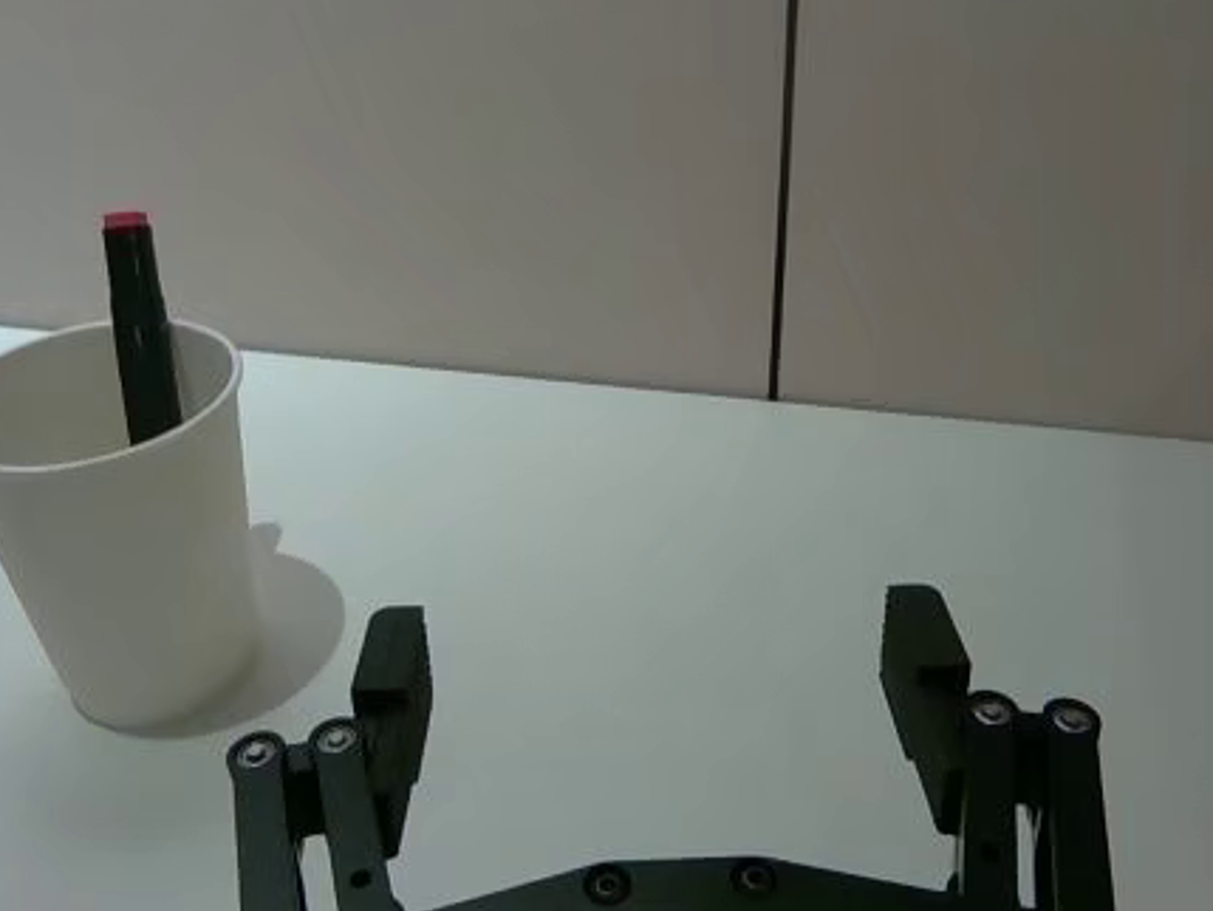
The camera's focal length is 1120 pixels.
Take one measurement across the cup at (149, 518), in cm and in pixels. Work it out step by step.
True size ≈ 13.4 cm
Endpoints: (49, 336), (239, 680)
Size in pixels = sqrt((239 - 49)^2 + (680 - 336)^2) = 393 px
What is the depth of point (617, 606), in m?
0.426
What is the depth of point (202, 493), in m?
0.336
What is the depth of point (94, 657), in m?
0.348
